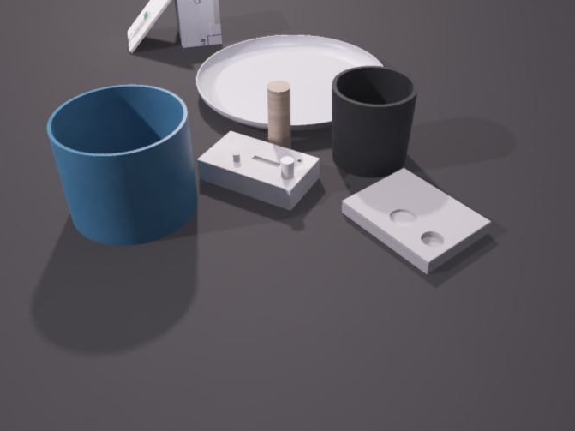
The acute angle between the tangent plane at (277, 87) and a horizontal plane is 2°.
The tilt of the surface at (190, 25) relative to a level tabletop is 90°.
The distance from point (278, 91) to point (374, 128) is 9.8 centimeters.
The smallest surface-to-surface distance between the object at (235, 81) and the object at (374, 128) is 0.9 centimeters.
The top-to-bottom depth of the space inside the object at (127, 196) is 9.1 centimeters.
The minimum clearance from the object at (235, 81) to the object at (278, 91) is 0.5 centimeters.
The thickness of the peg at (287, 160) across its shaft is 1.2 centimeters.
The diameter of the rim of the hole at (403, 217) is 2.4 centimeters.
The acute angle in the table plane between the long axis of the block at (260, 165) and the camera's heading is 60°.
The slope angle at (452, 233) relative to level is 0°.
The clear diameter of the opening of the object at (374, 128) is 7.3 centimeters.
